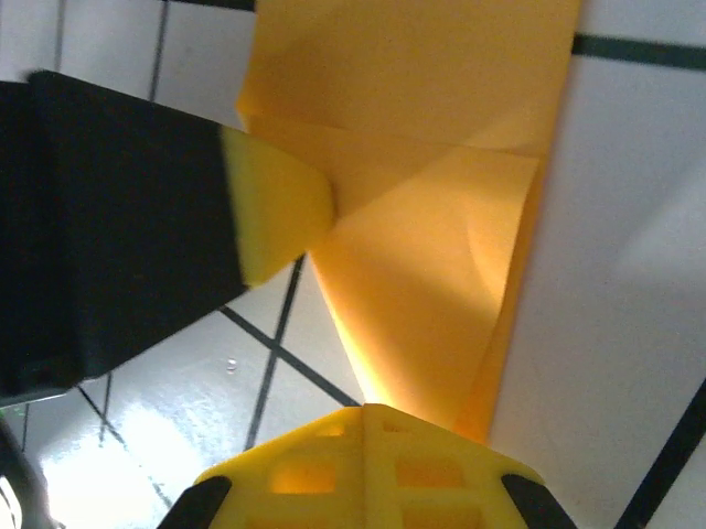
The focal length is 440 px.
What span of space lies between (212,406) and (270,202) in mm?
100

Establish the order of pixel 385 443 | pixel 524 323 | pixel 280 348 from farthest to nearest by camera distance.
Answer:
1. pixel 280 348
2. pixel 524 323
3. pixel 385 443

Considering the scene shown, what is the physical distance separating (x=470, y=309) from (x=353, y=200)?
4.3 cm

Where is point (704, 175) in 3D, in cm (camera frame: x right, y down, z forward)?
(6.1, -1.6, 7.4)

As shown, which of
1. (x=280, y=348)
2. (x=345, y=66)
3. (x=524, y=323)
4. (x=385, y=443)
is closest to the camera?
(x=385, y=443)

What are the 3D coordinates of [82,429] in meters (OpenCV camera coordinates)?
(-0.151, 0.089, 0.241)

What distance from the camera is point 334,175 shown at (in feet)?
0.400

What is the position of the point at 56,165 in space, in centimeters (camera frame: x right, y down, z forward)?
(-5.4, -1.9, 7.8)

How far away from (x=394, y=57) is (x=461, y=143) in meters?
0.030

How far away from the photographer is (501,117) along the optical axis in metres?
0.094

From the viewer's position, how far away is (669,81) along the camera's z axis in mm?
76

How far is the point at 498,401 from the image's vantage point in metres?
0.098

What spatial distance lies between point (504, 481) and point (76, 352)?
8.1cm

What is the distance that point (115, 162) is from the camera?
0.082 metres

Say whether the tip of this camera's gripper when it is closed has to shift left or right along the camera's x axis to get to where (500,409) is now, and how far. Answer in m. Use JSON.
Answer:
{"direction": "right", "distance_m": 0.031}

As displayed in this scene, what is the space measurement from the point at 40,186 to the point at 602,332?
11.1 cm

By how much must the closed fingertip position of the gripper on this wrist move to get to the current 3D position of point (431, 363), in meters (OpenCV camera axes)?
(0.017, -0.011, 0.014)

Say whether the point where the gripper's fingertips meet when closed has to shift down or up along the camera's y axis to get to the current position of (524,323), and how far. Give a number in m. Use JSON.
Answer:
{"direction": "up", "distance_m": 0.023}

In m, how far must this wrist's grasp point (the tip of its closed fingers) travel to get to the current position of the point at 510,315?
0.041

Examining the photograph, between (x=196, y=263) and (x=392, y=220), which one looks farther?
(x=392, y=220)

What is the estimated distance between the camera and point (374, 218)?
11.5 cm

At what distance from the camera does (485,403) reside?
0.328ft

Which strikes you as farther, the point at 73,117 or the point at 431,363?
the point at 431,363

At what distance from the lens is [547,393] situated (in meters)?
0.092

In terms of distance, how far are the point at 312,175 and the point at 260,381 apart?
0.073 metres

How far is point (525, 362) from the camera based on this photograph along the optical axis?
9.4 centimetres
